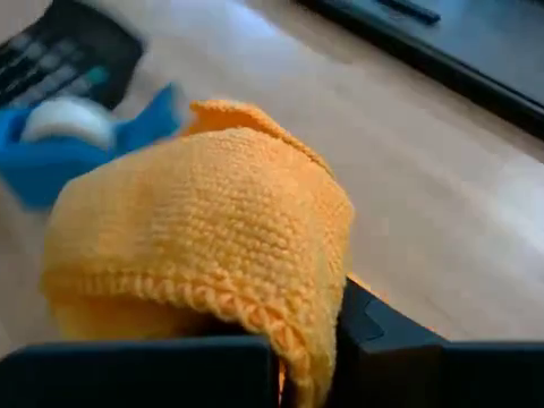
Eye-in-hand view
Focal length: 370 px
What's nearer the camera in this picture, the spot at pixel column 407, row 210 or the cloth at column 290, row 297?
Looks like the cloth at column 290, row 297.

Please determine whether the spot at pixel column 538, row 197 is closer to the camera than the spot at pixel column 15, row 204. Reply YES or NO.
NO

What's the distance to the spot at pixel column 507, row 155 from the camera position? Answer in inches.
Roughly 12.9 inches.

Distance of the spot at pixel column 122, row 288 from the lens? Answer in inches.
2.4 inches or so.

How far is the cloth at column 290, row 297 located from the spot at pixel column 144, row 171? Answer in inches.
That's roughly 1.6 inches.

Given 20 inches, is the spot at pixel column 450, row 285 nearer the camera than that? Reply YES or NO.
YES

